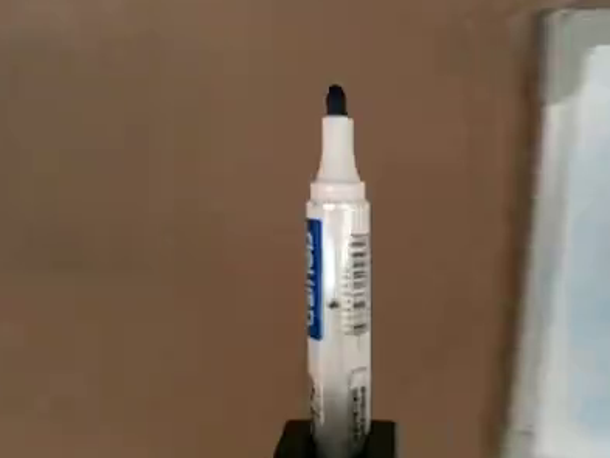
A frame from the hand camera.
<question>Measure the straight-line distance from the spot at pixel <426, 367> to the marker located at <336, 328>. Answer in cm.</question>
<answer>25.8cm</answer>
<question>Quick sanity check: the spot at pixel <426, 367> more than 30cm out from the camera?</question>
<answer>yes</answer>
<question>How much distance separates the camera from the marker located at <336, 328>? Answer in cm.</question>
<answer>13.2cm</answer>
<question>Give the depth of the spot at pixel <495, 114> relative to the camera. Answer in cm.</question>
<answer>31.5cm</answer>
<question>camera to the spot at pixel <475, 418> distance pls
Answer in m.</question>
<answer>0.379m</answer>
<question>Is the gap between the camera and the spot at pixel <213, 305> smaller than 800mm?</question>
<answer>yes</answer>
